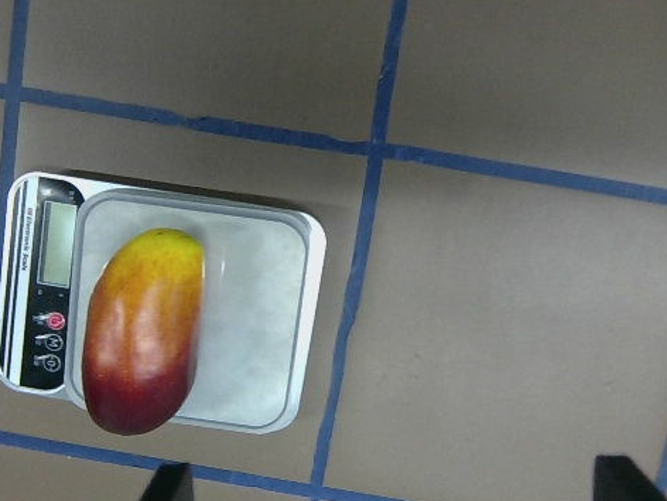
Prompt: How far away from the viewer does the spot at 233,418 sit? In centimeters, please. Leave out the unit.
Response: 42.9

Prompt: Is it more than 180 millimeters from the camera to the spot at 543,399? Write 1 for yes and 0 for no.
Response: 1

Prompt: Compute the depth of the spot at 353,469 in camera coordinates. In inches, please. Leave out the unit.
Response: 18.4

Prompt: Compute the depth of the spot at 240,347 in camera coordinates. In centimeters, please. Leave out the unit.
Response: 42.1

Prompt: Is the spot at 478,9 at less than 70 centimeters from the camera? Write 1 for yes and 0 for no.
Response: 1

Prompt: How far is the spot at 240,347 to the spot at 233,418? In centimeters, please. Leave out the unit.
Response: 4.8

